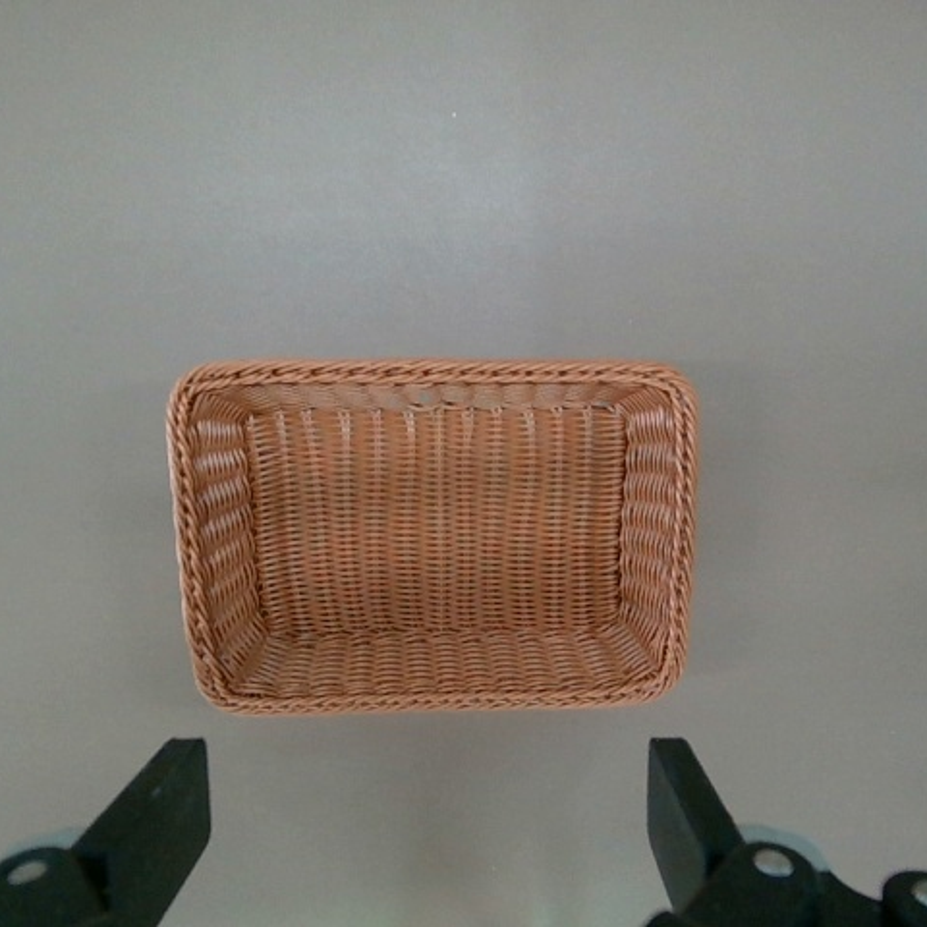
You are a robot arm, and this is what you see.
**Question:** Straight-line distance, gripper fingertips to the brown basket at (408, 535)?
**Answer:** 39.2 centimeters.

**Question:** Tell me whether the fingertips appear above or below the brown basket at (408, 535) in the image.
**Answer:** Below.

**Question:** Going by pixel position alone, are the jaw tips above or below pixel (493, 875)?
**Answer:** Above.

